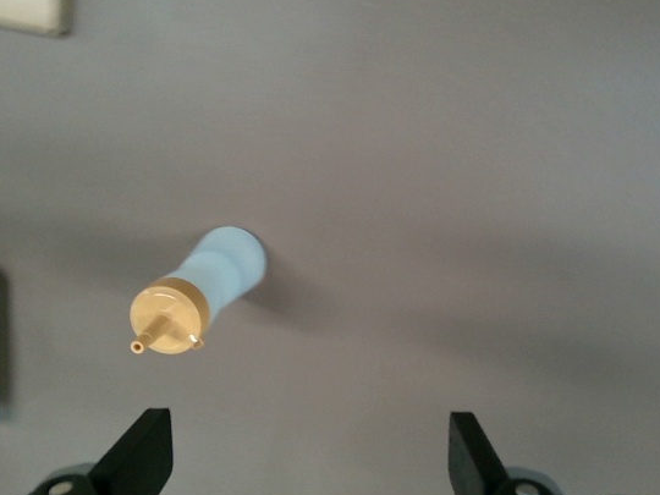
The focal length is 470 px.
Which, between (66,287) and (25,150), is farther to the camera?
(66,287)

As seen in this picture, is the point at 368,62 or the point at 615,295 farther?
the point at 615,295

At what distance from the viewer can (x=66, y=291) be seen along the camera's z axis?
52.4 cm

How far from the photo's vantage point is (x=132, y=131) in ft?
1.535

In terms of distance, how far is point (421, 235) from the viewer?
460 mm

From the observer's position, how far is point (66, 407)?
1.860ft

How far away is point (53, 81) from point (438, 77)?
0.368 metres

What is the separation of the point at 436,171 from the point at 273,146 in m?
0.157

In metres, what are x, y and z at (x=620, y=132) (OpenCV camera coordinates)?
(0.260, -0.103, 0.413)

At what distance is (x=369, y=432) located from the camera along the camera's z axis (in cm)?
52.6

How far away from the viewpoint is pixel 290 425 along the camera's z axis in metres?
0.536

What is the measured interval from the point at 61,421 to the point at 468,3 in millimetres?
632

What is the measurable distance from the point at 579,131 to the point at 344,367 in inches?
12.87

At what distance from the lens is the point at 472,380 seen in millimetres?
495

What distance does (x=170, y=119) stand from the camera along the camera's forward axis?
460mm

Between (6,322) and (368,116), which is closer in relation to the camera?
(368,116)

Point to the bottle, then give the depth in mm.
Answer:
[202, 291], 357 mm

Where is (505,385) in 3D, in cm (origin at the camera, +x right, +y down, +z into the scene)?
(18.5, 14.6, 49.1)
